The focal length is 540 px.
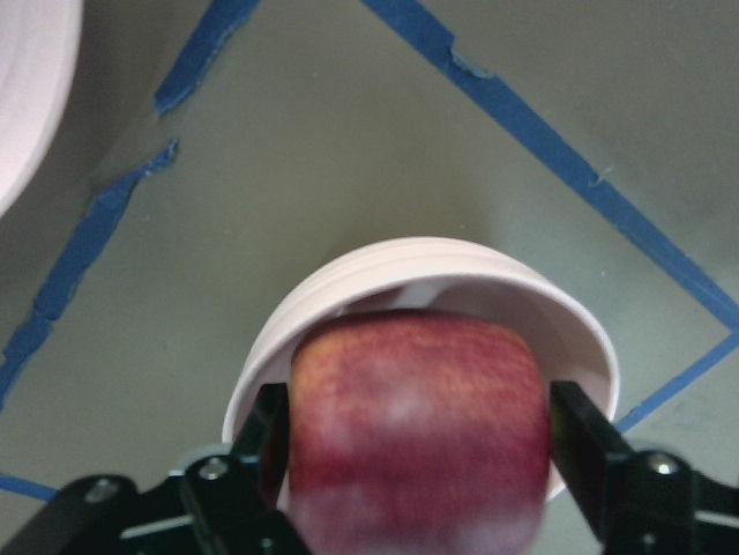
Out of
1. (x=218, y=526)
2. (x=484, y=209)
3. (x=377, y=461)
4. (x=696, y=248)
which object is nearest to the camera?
(x=218, y=526)

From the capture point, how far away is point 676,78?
0.559ft

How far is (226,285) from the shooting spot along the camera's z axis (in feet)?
0.618

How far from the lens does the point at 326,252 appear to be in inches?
7.37

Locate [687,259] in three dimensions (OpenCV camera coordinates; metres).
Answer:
(0.121, -0.006, 0.211)

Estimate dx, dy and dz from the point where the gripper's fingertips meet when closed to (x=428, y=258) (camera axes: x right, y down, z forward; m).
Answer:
(0.003, -0.044, 0.002)

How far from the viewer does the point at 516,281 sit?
0.517ft

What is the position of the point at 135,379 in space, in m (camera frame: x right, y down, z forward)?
(-0.092, 0.040, 0.205)

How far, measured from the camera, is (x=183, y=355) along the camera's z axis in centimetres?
20.2

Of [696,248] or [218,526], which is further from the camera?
[696,248]

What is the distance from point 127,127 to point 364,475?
0.382 ft

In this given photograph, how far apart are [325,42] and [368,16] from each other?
0.014 metres

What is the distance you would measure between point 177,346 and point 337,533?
3.92 inches

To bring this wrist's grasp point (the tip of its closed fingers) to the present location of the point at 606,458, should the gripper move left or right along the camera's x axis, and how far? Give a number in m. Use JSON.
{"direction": "right", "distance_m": 0.038}

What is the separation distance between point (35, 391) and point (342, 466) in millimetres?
138

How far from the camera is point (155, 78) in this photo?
5.86 inches

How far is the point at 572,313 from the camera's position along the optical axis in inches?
7.35

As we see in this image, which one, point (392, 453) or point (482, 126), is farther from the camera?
point (482, 126)

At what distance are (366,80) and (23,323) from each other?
14.2 cm

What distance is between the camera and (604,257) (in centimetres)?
20.5

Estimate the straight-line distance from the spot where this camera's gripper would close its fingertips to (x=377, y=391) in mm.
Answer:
28

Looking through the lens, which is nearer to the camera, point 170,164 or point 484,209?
point 170,164

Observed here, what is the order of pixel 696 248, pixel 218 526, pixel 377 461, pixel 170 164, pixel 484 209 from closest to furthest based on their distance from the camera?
pixel 218 526, pixel 377 461, pixel 170 164, pixel 484 209, pixel 696 248

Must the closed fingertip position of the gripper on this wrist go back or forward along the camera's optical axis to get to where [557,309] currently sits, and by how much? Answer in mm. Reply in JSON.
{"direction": "forward", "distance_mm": 30}

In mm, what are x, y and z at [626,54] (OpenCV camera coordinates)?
(75, -67, 164)

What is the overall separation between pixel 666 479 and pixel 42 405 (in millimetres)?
210

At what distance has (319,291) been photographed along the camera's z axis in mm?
160
